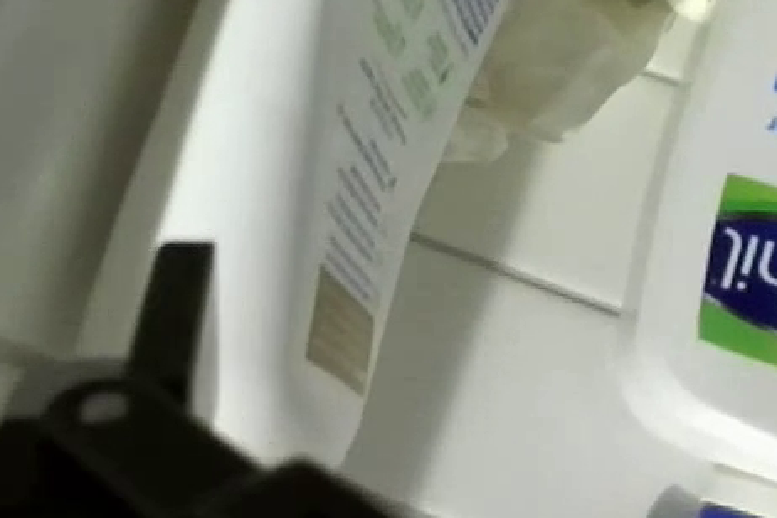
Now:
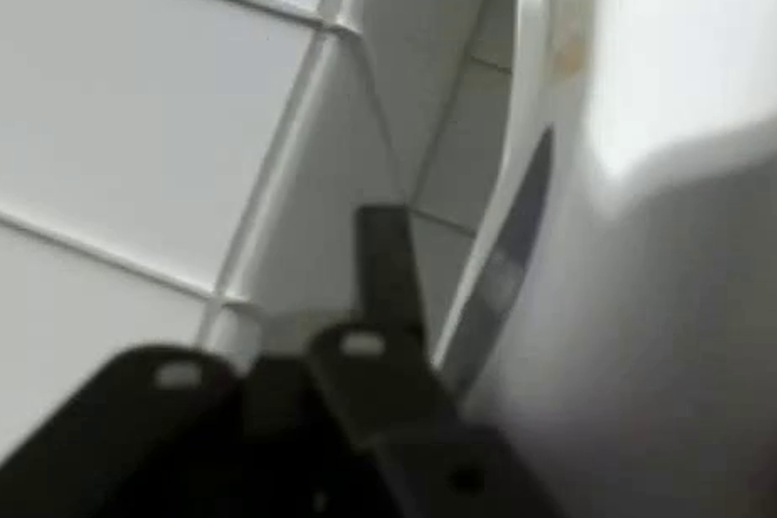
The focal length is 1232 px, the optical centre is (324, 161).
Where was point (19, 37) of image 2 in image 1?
out of view
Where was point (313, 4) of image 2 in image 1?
out of view
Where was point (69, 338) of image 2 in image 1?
out of view
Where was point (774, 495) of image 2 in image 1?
on the gripper
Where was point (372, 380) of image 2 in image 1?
on the gripper
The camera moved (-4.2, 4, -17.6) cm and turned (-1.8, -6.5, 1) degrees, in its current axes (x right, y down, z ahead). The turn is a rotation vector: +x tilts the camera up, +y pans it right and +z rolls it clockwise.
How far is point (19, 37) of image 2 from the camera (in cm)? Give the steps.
Match in image 1: out of view, so can't triangulate
Depth by eye ≈ 31.3 cm
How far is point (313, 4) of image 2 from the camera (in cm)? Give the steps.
Match in image 1: out of view, so can't triangulate
Depth by eye ≈ 30.6 cm
